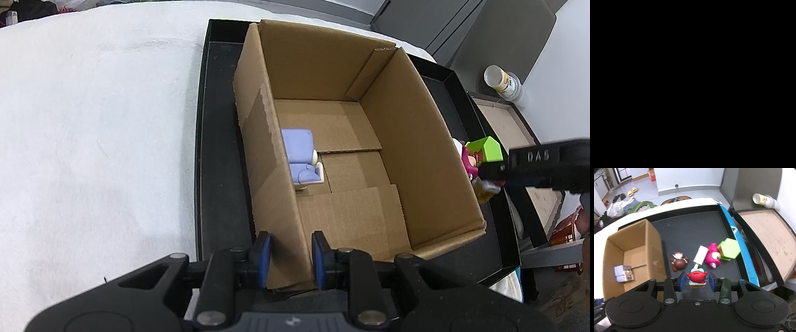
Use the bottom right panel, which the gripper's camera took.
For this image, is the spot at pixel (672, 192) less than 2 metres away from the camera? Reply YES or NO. YES
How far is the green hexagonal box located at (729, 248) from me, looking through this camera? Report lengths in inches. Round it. 9 inches
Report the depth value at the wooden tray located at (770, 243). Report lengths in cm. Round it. 32 centimetres
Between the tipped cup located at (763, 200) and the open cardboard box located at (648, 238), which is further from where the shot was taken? the tipped cup
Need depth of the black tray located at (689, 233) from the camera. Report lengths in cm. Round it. 30 centimetres
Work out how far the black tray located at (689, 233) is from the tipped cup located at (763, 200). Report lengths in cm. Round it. 45 centimetres
